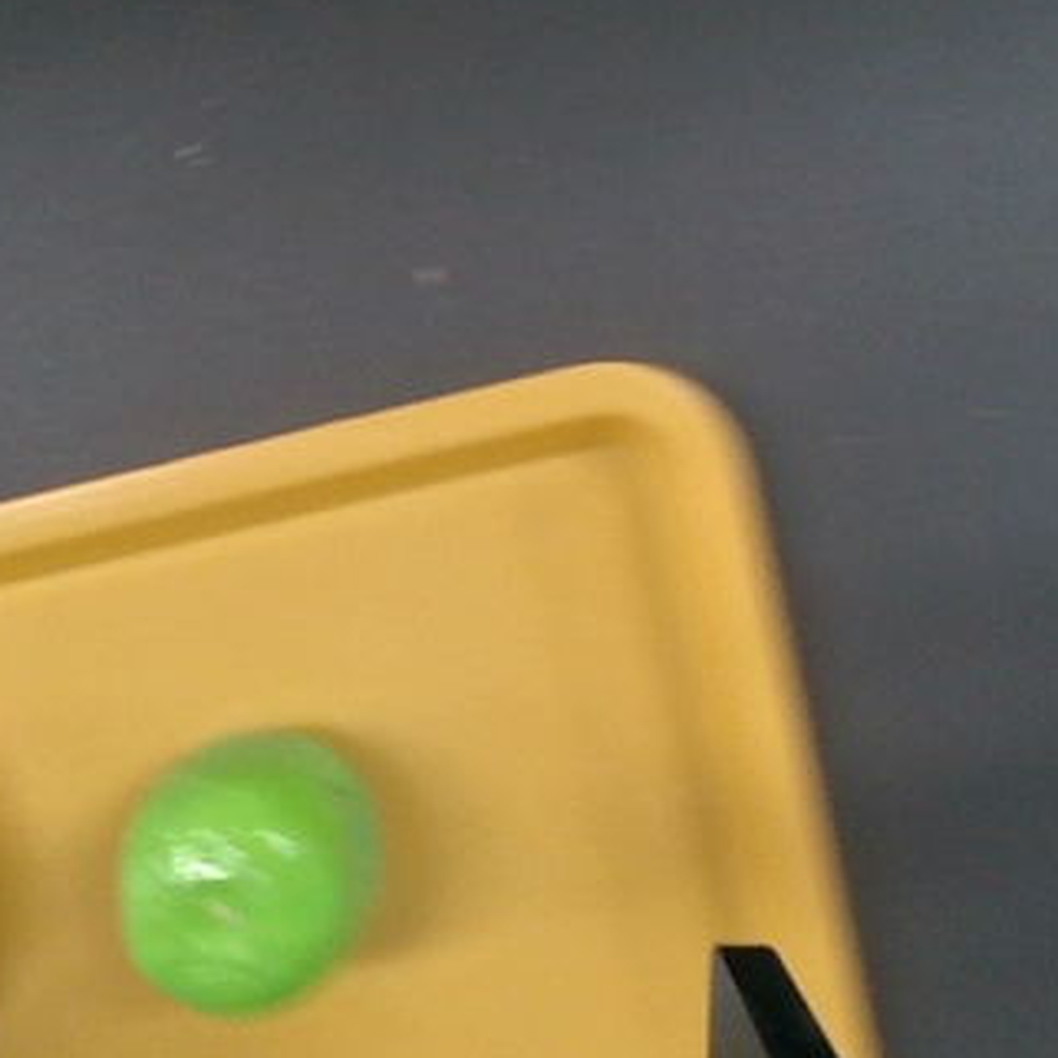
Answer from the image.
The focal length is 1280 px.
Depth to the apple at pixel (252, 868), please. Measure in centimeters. 32.8 cm
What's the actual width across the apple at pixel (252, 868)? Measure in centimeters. 7.1 cm
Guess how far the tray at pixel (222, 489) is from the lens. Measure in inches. 14.3 in
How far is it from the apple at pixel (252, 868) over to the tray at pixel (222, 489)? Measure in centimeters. 10.5 cm
